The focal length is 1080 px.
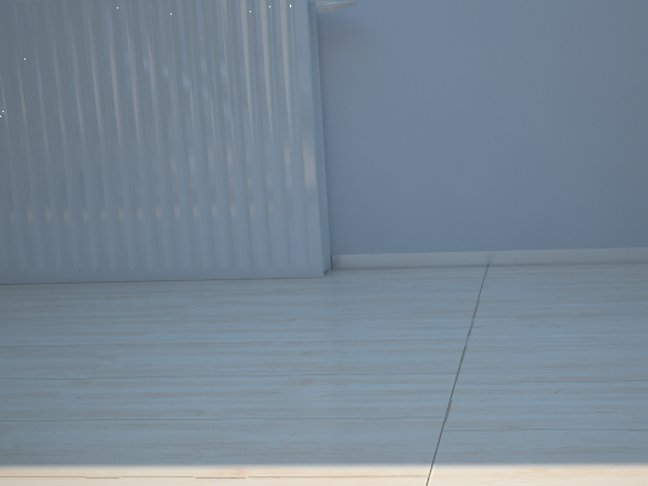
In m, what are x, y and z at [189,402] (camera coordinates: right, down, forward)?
(-0.23, 0.27, 1.87)

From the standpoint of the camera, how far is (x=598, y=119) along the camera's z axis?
9.33 feet

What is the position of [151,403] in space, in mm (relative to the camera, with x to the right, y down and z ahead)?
(-292, 275, 1880)

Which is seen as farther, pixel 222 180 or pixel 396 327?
pixel 222 180

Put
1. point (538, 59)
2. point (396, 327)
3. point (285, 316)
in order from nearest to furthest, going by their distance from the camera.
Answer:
point (396, 327) → point (285, 316) → point (538, 59)

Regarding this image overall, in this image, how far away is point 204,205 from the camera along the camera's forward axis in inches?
117

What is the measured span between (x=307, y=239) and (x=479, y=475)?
5.07 feet

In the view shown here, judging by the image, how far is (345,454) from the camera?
156 centimetres

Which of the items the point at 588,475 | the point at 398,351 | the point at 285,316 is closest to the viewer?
the point at 588,475

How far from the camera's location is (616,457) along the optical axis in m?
1.46

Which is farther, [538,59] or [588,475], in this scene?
[538,59]

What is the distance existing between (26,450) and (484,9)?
174 centimetres

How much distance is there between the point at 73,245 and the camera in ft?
10.1

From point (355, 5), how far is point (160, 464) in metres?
1.69

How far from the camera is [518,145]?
9.51 ft

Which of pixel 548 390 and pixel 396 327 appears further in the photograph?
pixel 396 327

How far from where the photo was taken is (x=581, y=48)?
2826 mm

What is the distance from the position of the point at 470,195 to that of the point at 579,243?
1.07 ft

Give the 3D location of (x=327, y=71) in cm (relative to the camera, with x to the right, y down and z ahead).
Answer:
(1, -47, 297)

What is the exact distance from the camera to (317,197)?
2905 mm

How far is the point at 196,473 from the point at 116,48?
169 centimetres

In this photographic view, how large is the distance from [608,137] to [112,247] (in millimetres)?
1387

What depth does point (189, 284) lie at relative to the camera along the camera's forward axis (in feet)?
9.71
